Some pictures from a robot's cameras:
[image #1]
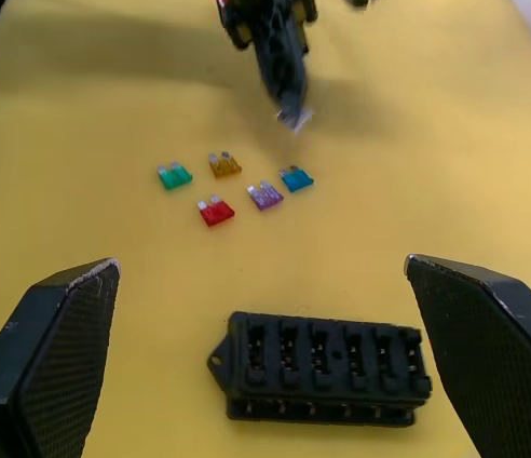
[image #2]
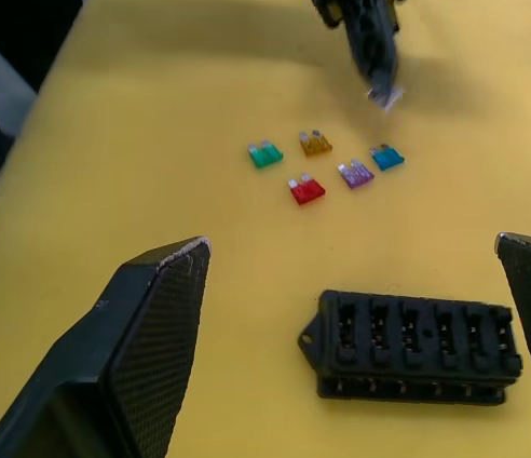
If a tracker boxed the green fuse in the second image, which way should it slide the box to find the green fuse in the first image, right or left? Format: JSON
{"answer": "left"}
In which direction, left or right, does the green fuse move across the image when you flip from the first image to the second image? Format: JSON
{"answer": "right"}
